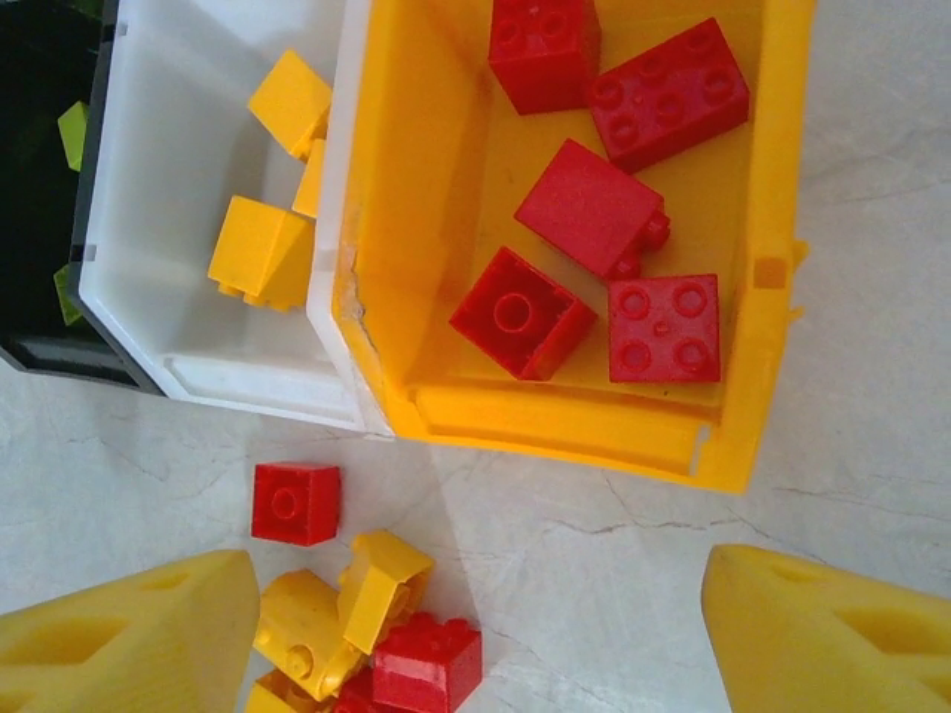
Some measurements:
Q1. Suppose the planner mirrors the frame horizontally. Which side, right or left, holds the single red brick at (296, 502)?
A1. Right.

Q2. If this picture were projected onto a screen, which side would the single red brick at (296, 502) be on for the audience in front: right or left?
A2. Left.

